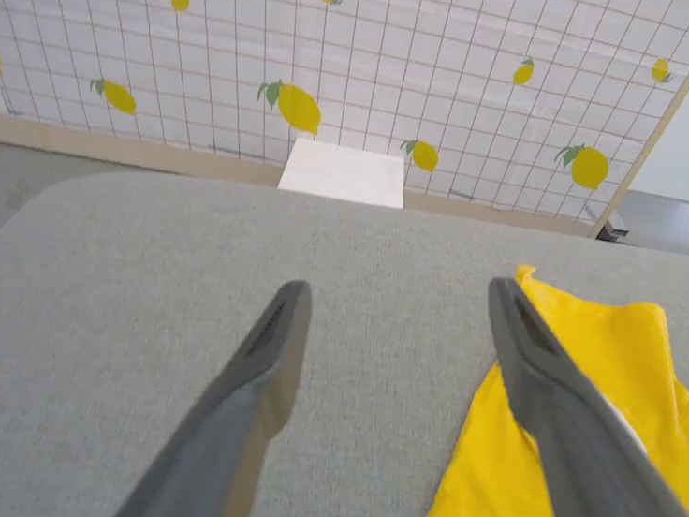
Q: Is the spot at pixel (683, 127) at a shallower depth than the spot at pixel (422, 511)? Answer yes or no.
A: no
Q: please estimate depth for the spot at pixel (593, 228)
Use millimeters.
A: 968 millimetres
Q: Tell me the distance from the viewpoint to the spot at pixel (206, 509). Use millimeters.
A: 60 millimetres
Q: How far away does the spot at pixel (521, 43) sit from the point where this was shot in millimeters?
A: 736 millimetres
